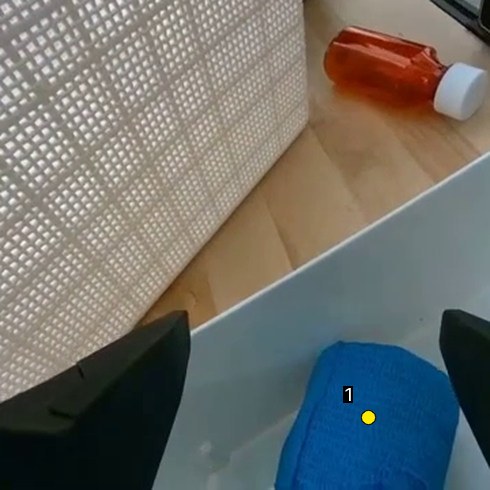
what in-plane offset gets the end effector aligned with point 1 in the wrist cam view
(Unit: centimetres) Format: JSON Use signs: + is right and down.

{"right_cm": 1.8, "down_cm": 3.9}

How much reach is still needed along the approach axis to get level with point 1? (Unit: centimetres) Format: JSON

{"answer_cm": 1.3}

